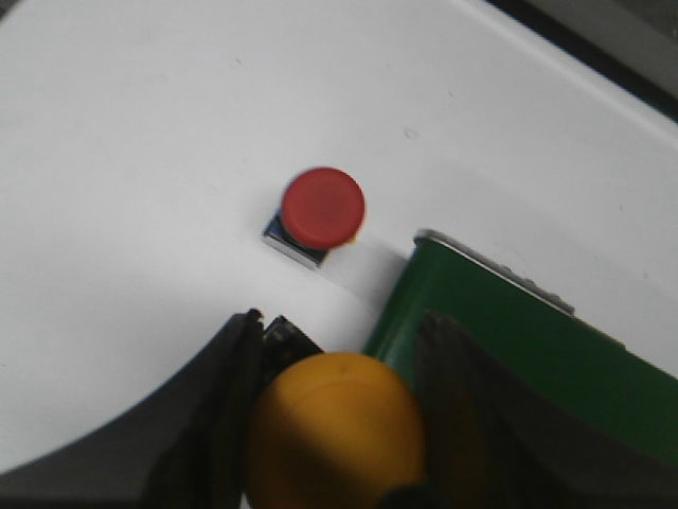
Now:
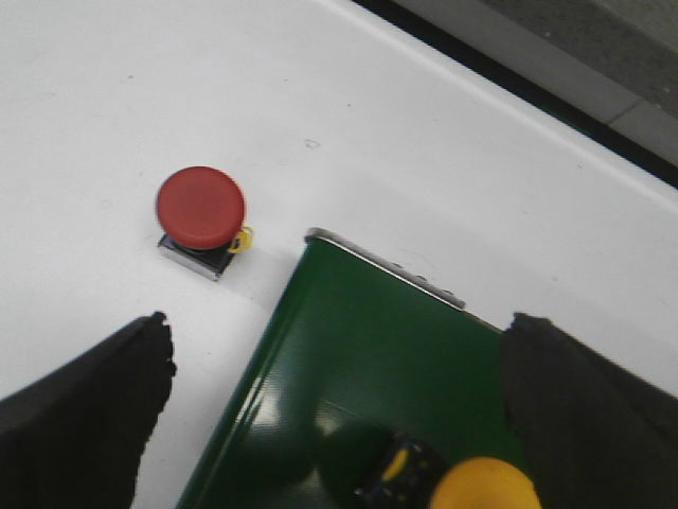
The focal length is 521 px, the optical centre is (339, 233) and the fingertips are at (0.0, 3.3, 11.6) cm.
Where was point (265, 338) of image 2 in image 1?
[373, 340]
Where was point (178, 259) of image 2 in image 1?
[280, 247]
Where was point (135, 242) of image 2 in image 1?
[237, 229]
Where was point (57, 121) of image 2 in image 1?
[166, 105]
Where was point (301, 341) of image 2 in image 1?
[408, 343]
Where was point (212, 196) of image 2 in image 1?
[336, 198]
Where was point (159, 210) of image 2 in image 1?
[284, 210]
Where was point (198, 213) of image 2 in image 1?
[319, 214]
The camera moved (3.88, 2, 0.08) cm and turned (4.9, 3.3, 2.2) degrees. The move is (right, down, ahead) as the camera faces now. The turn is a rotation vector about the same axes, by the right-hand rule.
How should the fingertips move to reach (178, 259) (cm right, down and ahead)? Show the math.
In image 1: (280, 247)
Lens distortion: small
With the camera's turn undone = (280, 247) rotated by (-4.9, -3.3, -2.2) degrees = (250, 295)
Shift in x = 250 - 178 = 72 px
Pixels from centre = 250 - 339 = -89 px
Depth = (focal length * move right - pixels from centre * move ahead) / shift = (521 * 3.88 - (-89) * 0.08) / 72 = (2021.48 - (-7.12)) / 72 = 2028.6 / 72 = 28.2 cm
Right of the camera = (x - centre x) * depth / focal length = (178 - 339) * 28.2 / 521 = -8.7 cm
Down from the camera = (y - centre y) * depth / focal length = (259 - 233) * 28.2 / 521 = 1.4 cm
From the fingertips = (right, down, depth) - fingertips = (-8.7, 1.4, 28.2) - (0.0, 3.3, 11.6) = (-8.7, -1.9, 16.6) cm
Between the fingers? no
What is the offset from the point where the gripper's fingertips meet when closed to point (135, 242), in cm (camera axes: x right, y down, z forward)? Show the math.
In image 1: (237, 229)
Lens distortion: small
With the camera's turn undone = (237, 229) rotated by (-4.9, -3.3, -2.2) degrees = (206, 278)
Shift in x = 206 - 135 = 71 px
Pixels from centre = 206 - 339 = -133 px
Depth = (focal length * move right - pixels from centre * move ahead) / shift = (521 * 3.88 - (-133) * 0.08) / 71 = (2021.48 - (-10.64)) / 71 = 2032.12 / 71 = 28.6 cm
Right of the camera = (x - centre x) * depth / focal length = (135 - 339) * 28.6 / 521 = -11.2 cm
Down from the camera = (y - centre y) * depth / focal length = (242 - 233) * 28.6 / 521 = 0.5 cm
From the fingertips = (right, down, depth) - fingertips = (-11.2, 0.5, 28.6) - (0.0, 3.3, 11.6) = (-11.2, -2.8, 17.0) cm
Between the fingers? no
